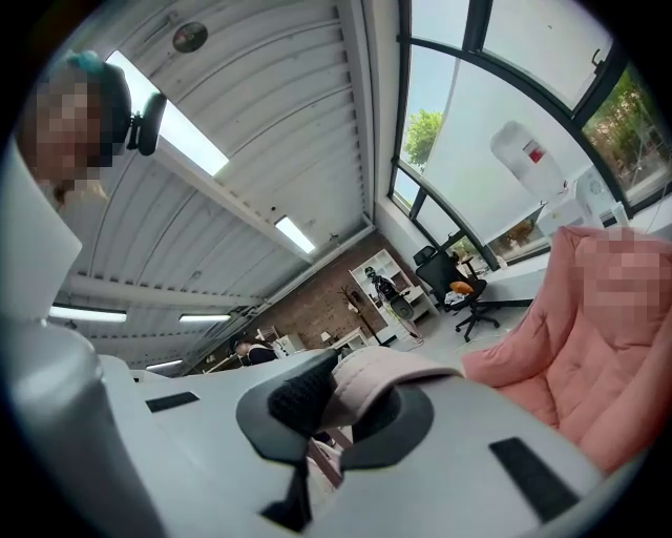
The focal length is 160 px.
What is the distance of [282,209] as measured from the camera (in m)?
2.332

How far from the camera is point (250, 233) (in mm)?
2327

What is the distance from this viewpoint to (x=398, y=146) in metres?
1.946

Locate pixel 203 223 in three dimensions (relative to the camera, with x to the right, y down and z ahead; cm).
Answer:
(-175.4, -64.6, 162.8)

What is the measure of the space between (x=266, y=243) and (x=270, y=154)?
1.586 meters

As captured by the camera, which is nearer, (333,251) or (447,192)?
(447,192)

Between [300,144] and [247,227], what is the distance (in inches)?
55.22

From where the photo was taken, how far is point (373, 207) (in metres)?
3.517

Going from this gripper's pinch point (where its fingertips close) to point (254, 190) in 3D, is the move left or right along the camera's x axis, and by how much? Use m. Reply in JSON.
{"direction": "left", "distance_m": 1.082}

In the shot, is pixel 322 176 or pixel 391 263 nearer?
pixel 322 176

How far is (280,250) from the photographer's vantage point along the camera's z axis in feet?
10.496

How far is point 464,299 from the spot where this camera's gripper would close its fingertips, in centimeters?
196.0

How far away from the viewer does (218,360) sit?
404.1cm

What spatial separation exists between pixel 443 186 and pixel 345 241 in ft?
8.306

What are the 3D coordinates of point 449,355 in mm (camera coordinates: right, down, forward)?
(1336, 999, 1599)

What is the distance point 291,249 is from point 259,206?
1152 mm

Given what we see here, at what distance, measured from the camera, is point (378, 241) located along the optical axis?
4.130 metres

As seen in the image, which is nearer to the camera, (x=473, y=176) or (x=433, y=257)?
(x=473, y=176)

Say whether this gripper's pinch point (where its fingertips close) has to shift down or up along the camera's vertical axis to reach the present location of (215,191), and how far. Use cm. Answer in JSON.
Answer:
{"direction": "up", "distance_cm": 88.2}

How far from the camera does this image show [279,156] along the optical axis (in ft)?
5.154

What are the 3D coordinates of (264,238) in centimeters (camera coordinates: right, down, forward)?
(-132.7, -62.3, 259.7)

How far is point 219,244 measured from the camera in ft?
6.830

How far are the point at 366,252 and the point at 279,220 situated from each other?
260.6cm

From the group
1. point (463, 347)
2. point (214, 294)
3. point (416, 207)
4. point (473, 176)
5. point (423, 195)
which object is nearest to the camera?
point (473, 176)

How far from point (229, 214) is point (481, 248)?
341.1cm

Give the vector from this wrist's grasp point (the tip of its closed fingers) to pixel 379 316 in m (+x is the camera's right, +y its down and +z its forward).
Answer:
(0.972, 1.006, 3.684)

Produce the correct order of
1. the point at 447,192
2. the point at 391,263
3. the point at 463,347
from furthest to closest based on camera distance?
the point at 391,263 → the point at 447,192 → the point at 463,347
